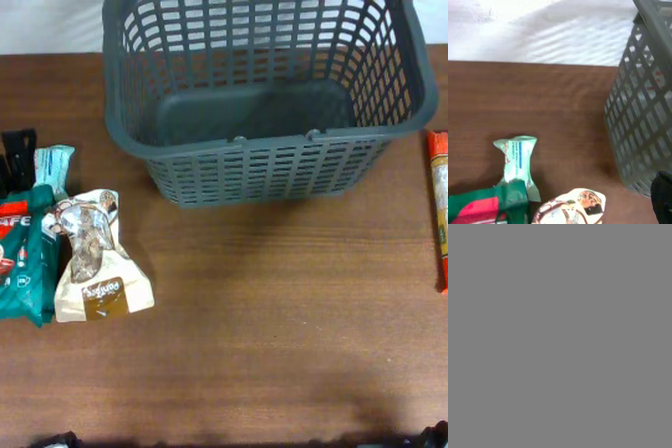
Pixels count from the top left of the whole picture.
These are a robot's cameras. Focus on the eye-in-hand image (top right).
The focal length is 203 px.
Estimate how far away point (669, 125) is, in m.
0.22
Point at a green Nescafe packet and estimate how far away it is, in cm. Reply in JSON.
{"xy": [485, 208], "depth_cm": 31.3}
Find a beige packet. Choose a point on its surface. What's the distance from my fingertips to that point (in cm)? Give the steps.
Where the fingertips would meet: pixel (552, 184), depth: about 9.5 cm
Beige packet: pixel (569, 208), depth: about 30.1 cm
Ahead = object depth - fingertip depth = 30.1 - 9.5 = 20.6 cm
Right of the fingertips: about 2.3 cm
Down from the fingertips: about 11.0 cm
Straight-line distance = sqrt(ahead^2 + right^2 + down^2) = sqrt(20.6^2 + 2.3^2 + 11.0^2) = 23.5 cm
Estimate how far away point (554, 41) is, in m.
0.49
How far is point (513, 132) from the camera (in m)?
0.43
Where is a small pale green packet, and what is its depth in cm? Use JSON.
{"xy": [516, 158], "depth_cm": 35.6}
